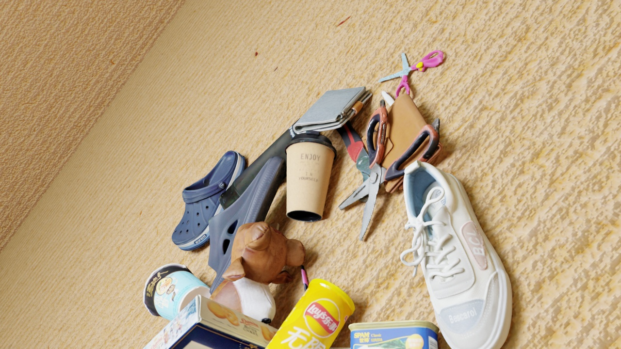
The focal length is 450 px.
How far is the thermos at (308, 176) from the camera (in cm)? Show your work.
Opposite edges: (310, 130), (310, 221)
Actual size parallel to the image plane ~ 15.7 cm
Size in pixels = 221 - 130 = 91 px
Depth = focal length * actual size / size in pixels = 450 * 15.7 / 91 = 77.6 cm
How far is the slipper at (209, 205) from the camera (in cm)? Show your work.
Opposite edges: (230, 150), (180, 249)
Actual size parallel to the image plane ~ 24.8 cm
Size in pixels = sqrt((230 - 180)**2 + (249 - 150)**2) = 111 px
Depth = focal length * actual size / size in pixels = 450 * 24.8 / 111 = 100.5 cm
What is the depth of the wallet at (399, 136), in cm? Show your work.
Opposite edges: (382, 100), (430, 161)
Actual size parallel to the image plane ~ 11.8 cm
Size in pixels = sqrt((430 - 382)**2 + (161 - 100)**2) = 78 px
Depth = focal length * actual size / size in pixels = 450 * 11.8 / 78 = 68.1 cm
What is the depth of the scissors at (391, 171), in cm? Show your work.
Opposite edges: (421, 114), (339, 209)
Actual size parallel to the image plane ~ 18.2 cm
Size in pixels = sqrt((421 - 339)**2 + (209 - 114)**2) = 125 px
Depth = focal length * actual size / size in pixels = 450 * 18.2 / 125 = 65.5 cm
